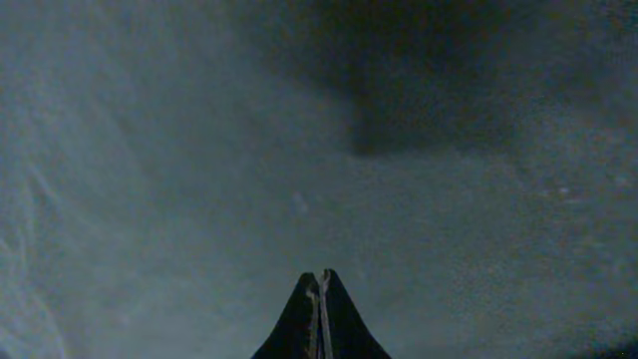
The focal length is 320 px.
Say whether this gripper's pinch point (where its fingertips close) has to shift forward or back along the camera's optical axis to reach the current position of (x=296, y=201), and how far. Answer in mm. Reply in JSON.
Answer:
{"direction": "forward", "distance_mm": 49}

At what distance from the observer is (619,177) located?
0.103 m

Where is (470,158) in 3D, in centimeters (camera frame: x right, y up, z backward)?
(5.5, 0.7, -11.5)

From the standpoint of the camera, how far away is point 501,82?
0.339 feet

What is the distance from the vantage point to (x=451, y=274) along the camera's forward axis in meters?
0.133

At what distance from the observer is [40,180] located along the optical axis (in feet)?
0.637

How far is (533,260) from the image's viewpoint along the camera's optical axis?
0.398 ft

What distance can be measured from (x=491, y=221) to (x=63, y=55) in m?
0.205

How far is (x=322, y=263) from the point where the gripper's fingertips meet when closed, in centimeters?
5.7

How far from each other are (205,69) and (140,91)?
3.9cm

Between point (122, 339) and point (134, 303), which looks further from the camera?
point (122, 339)

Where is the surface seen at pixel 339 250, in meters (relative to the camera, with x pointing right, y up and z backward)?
(0.011, -0.033, -0.146)

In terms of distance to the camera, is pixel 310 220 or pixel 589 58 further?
pixel 310 220

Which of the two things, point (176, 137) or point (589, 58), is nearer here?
point (589, 58)

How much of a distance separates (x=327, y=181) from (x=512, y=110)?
0.071 m

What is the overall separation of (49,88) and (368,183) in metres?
0.169

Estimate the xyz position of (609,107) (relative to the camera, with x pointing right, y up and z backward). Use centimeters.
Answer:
(8.9, 2.2, -9.7)

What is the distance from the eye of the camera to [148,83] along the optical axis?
0.476 feet

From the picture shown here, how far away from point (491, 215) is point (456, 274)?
0.030 metres

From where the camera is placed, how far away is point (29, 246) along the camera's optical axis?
8.83 inches

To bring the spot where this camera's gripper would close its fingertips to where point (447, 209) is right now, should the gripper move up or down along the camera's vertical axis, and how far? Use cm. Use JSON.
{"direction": "up", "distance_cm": 2.3}

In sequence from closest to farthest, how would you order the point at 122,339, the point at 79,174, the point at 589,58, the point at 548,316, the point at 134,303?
the point at 589,58
the point at 548,316
the point at 79,174
the point at 134,303
the point at 122,339

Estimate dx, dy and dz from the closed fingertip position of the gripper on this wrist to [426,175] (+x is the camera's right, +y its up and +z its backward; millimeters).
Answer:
(42, 36, -27)

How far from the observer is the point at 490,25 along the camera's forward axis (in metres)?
0.099

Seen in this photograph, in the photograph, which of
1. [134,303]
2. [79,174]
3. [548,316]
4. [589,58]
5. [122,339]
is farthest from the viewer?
[122,339]

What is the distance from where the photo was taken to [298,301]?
0.073 m

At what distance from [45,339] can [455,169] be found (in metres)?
0.344
